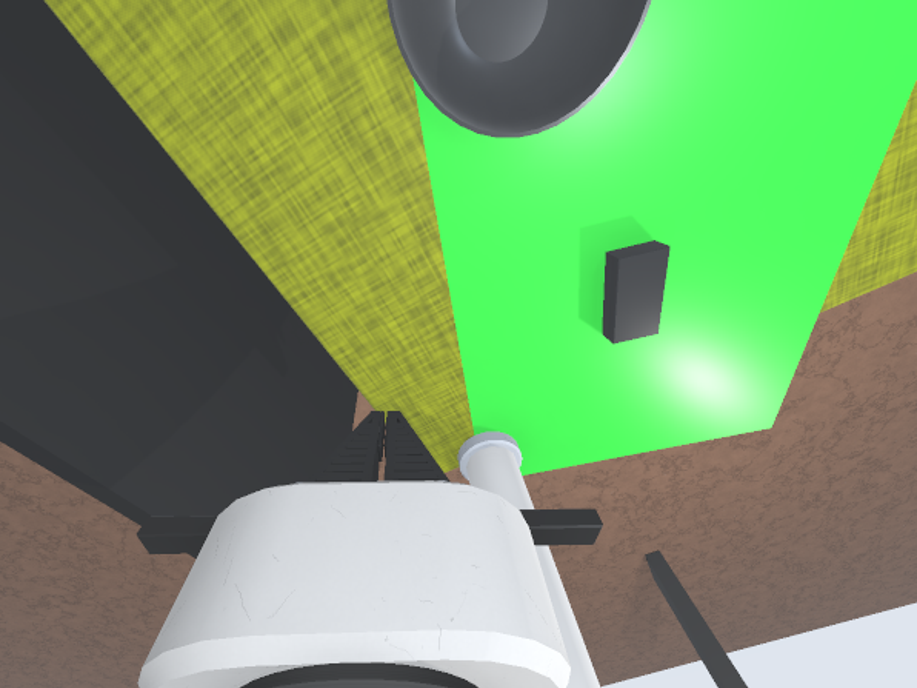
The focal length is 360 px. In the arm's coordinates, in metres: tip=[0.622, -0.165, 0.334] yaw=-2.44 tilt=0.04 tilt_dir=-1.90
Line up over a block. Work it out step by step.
Block: pixel (634, 291)
Where the gripper would land: (391, 248)
Gap right in the image ≈ 0.254 m
Gap up in the image ≈ -0.038 m
Image right, in the arm's axes = (cos(yaw), sin(yaw)) = (cos(-2.44), sin(-2.44)) = (-0.764, -0.645)
Image up, in the arm's axes = (-sin(yaw), cos(yaw)) = (0.645, -0.764)
Move = gap right × image right + gap up × image up = 0.254 × (-0.764, -0.645) + (-0.038) × (0.645, -0.764) = (-0.219, -0.135) m
Goal = tip + move = (0.622, -0.165) + (-0.219, -0.135) = (0.403, -0.300) m
Distance to move = √((-0.219)² + (-0.135)²) = 0.257 m
Already lined up (within 0.02 m)? 0.257 ≥ 0.02, so no
